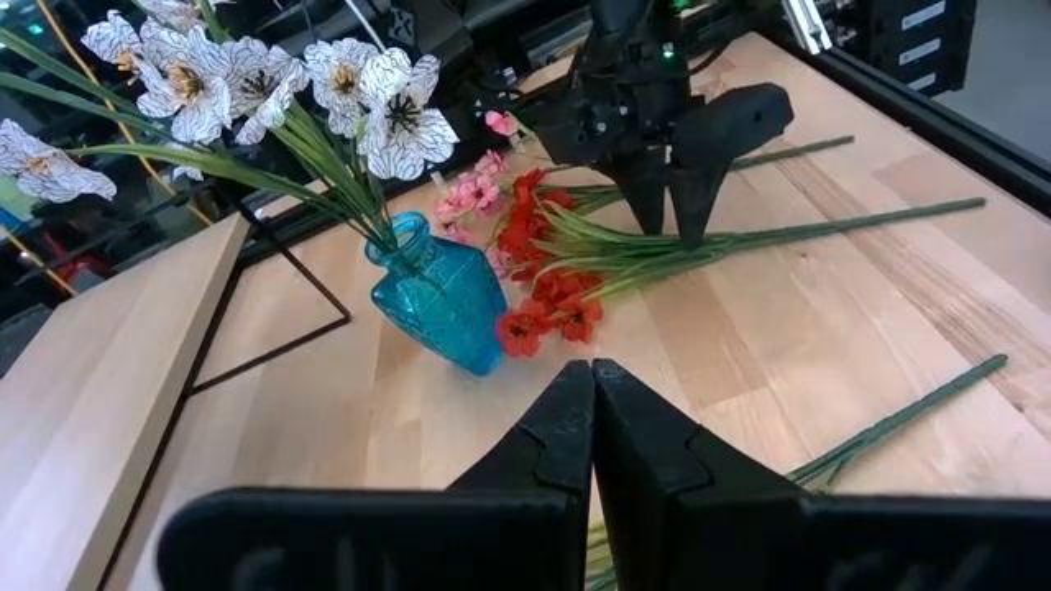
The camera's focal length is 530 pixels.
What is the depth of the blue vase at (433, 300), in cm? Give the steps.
Physical size: about 7.5 cm
Edge pixels: (410, 336), (470, 246)
Apparent size = sqrt((470 - 410)^2 + (336 - 246)^2) = 108 px
Distance = focal length * physical size / apparent size = 530 * 7.5 / 108 = 36.8 cm
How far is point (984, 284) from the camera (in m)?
0.302
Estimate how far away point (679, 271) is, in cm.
40.3
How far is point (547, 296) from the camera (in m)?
0.394
